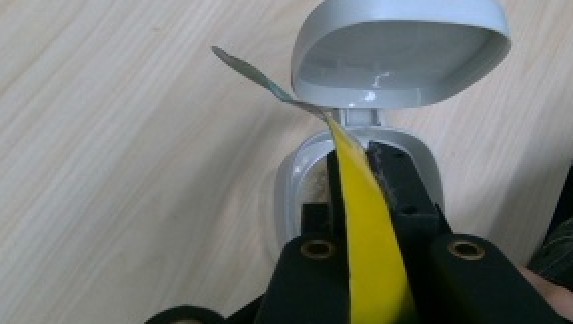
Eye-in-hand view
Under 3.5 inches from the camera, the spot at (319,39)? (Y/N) N
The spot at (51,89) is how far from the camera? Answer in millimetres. roughly 281 millimetres
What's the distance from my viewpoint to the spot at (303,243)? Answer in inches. roughly 3.0 inches
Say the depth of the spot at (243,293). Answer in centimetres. roughly 27.7 centimetres
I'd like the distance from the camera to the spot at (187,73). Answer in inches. roughly 11.6 inches
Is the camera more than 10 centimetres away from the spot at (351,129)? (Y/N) Y
